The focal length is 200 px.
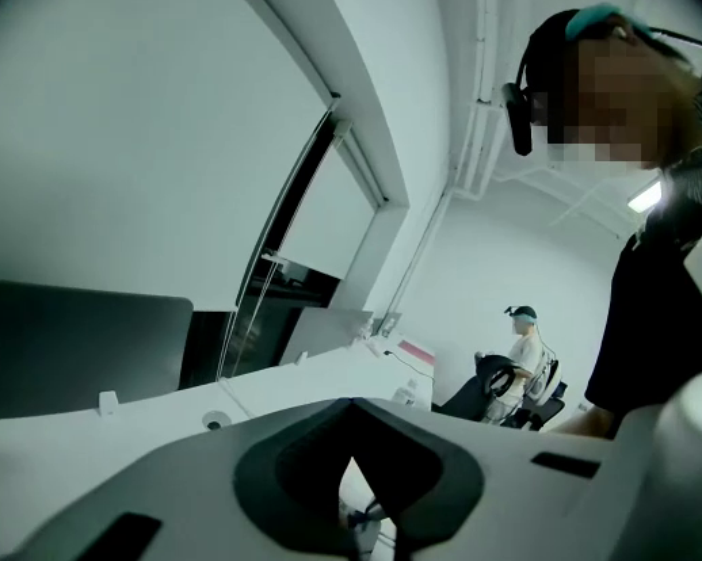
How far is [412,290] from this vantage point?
8.426 feet

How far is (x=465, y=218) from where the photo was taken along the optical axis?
2457 millimetres

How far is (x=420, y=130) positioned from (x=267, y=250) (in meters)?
1.033

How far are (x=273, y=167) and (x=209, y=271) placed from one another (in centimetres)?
35.9

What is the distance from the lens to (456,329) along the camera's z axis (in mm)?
2318

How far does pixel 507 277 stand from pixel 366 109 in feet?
8.182

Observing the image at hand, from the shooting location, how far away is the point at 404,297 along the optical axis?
2.591 metres

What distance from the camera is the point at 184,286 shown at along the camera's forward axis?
45.6cm

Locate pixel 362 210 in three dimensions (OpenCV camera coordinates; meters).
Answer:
(0.071, -0.434, 1.246)

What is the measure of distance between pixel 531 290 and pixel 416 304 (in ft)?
4.884

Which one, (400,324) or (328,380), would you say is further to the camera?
(400,324)

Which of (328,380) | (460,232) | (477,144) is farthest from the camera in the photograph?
(460,232)

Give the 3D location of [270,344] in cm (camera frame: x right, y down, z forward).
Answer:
(-46.1, 36.3, 108.1)

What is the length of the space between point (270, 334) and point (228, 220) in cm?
71.5

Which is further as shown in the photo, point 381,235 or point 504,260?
point 504,260

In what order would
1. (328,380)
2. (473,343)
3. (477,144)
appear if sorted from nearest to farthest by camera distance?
1. (328,380)
2. (477,144)
3. (473,343)

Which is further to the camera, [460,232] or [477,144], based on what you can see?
[460,232]

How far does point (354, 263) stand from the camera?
1.422m

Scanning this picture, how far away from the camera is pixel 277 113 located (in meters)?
0.480

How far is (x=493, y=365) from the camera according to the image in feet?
2.133

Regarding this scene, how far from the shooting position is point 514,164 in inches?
84.60

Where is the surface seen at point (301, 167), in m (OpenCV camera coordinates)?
(-0.194, -0.456, 0.762)

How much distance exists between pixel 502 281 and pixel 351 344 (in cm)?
214.1
